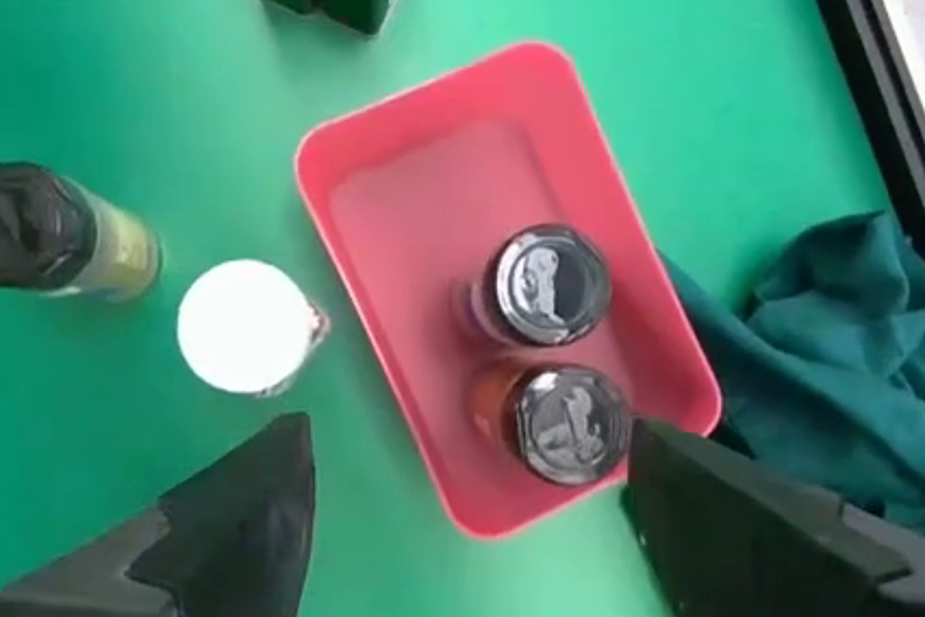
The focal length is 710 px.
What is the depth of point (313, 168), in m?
0.312
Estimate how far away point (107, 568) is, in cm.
6.1
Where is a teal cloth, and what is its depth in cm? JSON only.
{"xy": [882, 383], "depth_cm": 29.1}
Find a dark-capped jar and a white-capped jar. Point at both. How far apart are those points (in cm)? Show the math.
Dark-capped jar: pixel (33, 231), depth ≈ 24.2 cm
White-capped jar: pixel (242, 329), depth ≈ 24.5 cm
Difference across the image ≈ 7.9 cm
Depth difference = 24.5 - 24.2 = 0.3 cm
Total distance = √(difference across the image² + depth difference²) = √(7.9² + 0.3²) = 7.9 cm
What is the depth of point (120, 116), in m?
0.351
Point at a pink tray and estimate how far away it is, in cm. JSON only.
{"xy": [424, 187], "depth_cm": 36.0}
